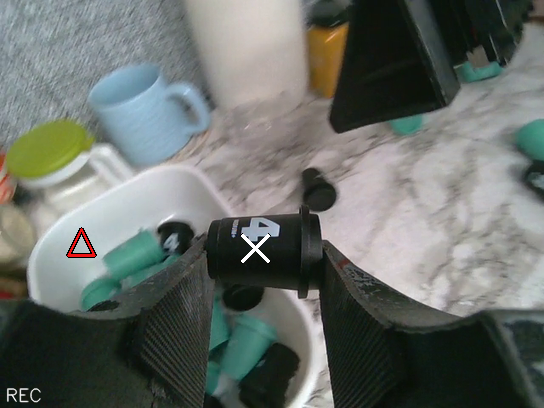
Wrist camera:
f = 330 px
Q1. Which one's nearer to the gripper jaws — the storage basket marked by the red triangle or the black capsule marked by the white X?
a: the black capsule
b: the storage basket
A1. a

